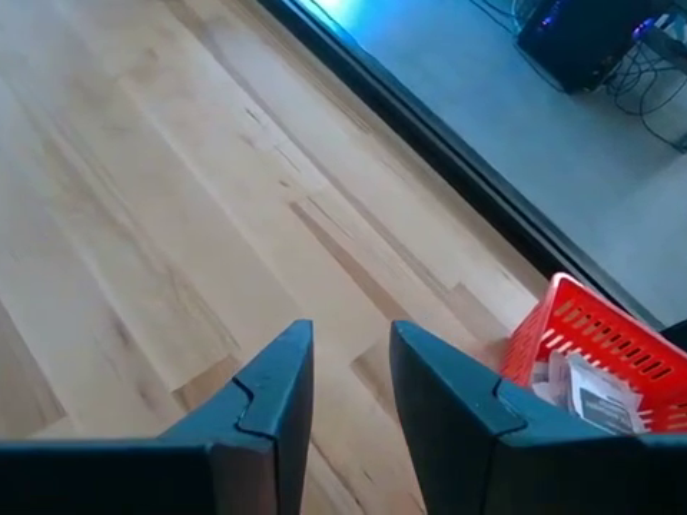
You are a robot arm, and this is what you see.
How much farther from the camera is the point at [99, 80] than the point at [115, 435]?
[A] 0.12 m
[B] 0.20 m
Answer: A
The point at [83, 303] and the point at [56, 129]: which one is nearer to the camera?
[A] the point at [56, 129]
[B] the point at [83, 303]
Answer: B
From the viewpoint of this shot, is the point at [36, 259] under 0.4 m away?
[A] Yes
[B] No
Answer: A
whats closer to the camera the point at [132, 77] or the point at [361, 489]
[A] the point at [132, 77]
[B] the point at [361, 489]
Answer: B
